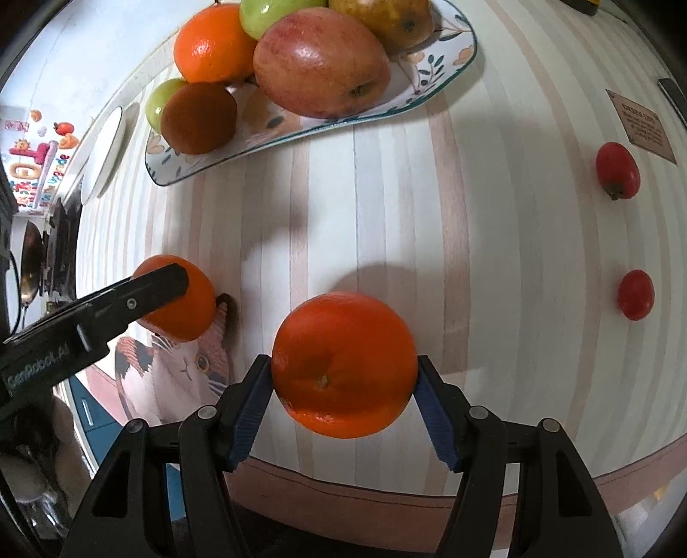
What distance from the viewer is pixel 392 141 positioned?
0.128m

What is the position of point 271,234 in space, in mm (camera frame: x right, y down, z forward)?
(-43, -35, 155)

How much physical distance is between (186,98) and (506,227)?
19.7cm

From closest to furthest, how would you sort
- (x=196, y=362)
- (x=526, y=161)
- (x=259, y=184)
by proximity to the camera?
(x=526, y=161) → (x=259, y=184) → (x=196, y=362)

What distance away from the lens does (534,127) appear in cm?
9.9

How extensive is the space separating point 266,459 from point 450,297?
0.169 m

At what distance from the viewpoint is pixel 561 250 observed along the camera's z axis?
0.100m

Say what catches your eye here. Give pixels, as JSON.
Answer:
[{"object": "small card", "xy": [643, 125]}]

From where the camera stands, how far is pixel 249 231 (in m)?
0.161

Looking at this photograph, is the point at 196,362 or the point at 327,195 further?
the point at 196,362

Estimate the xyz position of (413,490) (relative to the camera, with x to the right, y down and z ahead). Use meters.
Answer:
(0.045, 0.124, 0.128)

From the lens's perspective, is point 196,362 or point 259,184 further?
point 196,362

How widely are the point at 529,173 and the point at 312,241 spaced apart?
12.7 cm

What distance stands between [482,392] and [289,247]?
0.133m

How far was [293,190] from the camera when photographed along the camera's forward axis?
0.150m

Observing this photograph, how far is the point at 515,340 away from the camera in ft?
0.362

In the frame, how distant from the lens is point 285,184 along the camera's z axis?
0.151 metres

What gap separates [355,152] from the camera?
13.6 cm
